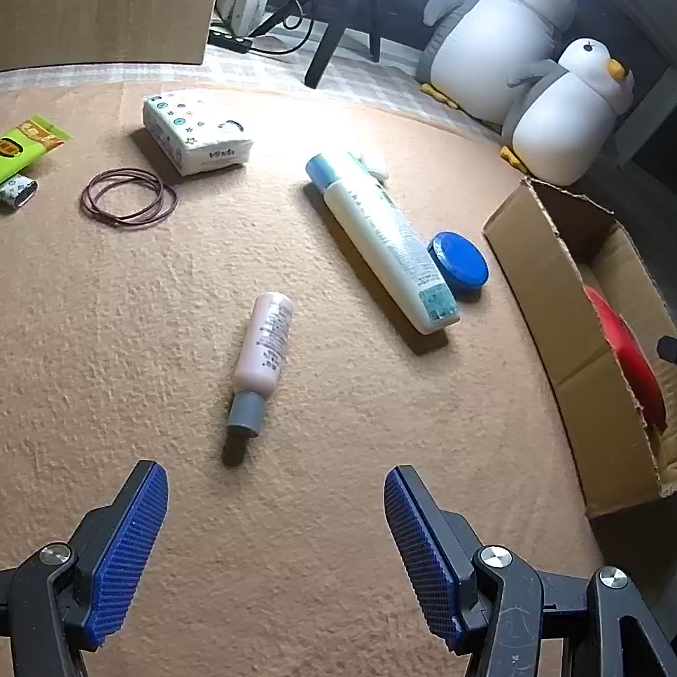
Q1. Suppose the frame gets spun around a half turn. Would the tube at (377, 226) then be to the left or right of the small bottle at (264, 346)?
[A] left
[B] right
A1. [A] left

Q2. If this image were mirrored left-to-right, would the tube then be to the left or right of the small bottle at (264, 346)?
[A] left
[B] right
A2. [A] left

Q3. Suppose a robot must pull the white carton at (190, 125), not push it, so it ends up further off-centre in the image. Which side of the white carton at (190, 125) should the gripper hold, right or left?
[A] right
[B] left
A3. [B] left

